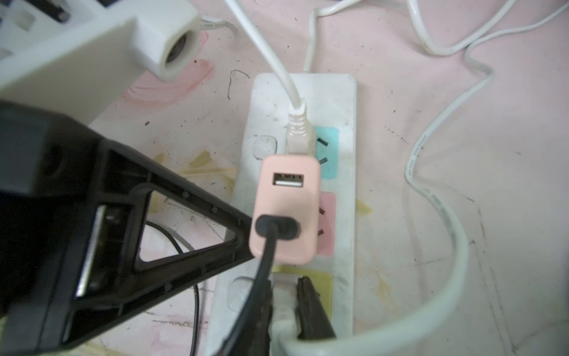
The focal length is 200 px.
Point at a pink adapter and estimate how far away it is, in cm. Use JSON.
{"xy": [289, 178], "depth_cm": 8.5}
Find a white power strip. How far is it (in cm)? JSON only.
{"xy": [327, 92], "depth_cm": 14.8}
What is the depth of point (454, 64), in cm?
17.3
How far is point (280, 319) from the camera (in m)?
0.072
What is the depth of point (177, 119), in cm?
18.8
